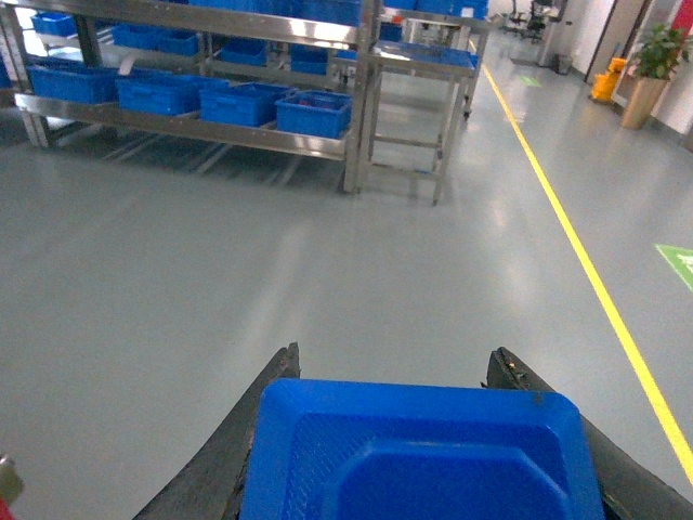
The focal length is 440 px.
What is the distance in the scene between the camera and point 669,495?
0.06 metres

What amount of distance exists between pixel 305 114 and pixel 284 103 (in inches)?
4.91

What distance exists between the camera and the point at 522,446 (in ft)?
0.23

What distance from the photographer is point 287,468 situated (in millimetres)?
70

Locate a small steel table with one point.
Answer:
(417, 98)

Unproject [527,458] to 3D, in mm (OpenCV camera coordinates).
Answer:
(27, 29, 68)

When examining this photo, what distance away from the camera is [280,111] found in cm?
229.9

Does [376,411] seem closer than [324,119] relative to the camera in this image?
Yes

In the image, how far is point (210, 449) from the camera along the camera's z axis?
65 mm

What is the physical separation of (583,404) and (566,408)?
63.92 inches

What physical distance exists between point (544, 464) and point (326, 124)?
7.814 feet

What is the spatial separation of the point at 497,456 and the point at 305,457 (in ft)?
0.09

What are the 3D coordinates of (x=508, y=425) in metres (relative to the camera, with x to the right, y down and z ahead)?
(0.026, 0.027, 0.076)

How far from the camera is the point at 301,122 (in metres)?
2.31

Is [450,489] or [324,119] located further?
[324,119]

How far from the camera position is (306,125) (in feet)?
7.60

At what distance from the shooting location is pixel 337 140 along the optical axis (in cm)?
231.8

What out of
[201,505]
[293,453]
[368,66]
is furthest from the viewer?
[368,66]

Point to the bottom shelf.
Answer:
(183, 126)
